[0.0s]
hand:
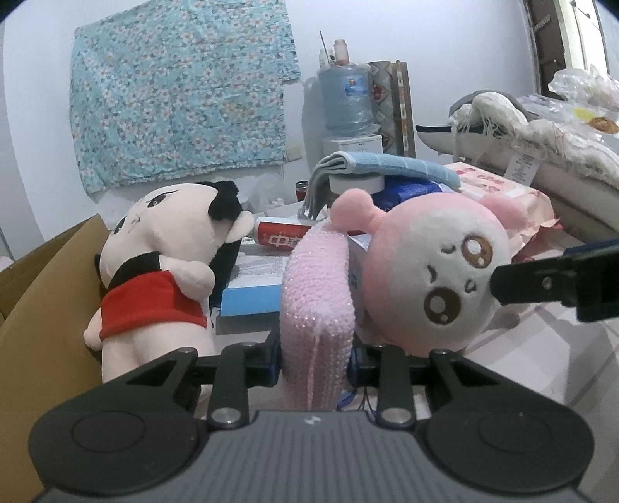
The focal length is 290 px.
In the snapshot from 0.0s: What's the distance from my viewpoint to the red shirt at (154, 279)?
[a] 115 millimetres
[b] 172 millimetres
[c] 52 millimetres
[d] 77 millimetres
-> b
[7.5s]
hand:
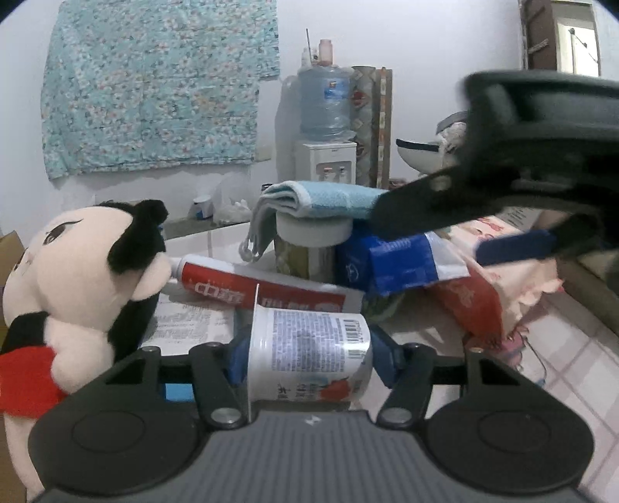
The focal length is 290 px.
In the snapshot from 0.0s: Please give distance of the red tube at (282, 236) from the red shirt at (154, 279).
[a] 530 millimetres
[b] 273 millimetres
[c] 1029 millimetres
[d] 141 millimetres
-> d
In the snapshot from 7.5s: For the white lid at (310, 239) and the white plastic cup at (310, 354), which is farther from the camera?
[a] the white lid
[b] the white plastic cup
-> a
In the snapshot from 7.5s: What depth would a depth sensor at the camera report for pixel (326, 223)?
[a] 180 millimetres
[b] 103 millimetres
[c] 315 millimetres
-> a
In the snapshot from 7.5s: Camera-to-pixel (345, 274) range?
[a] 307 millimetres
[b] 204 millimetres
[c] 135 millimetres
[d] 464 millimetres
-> b
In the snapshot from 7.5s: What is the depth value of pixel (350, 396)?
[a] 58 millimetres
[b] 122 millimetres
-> b
